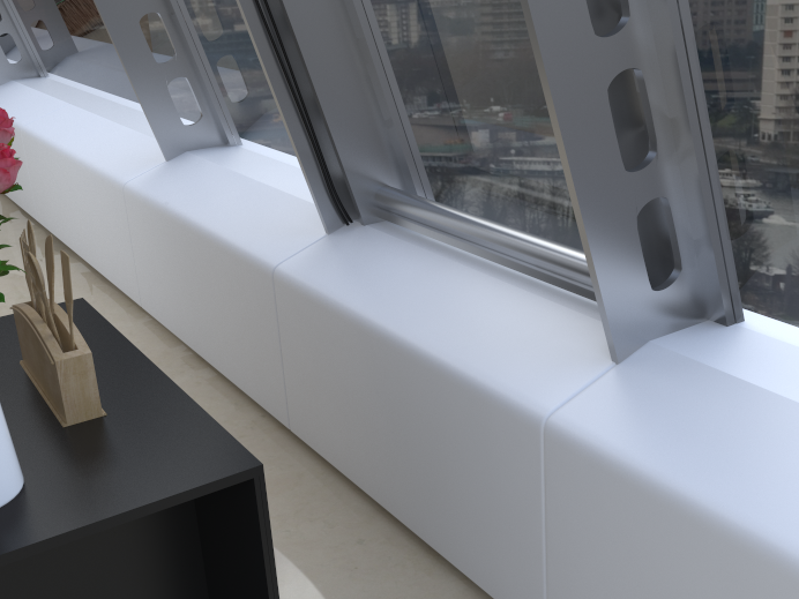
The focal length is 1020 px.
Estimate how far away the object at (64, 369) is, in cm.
190.8
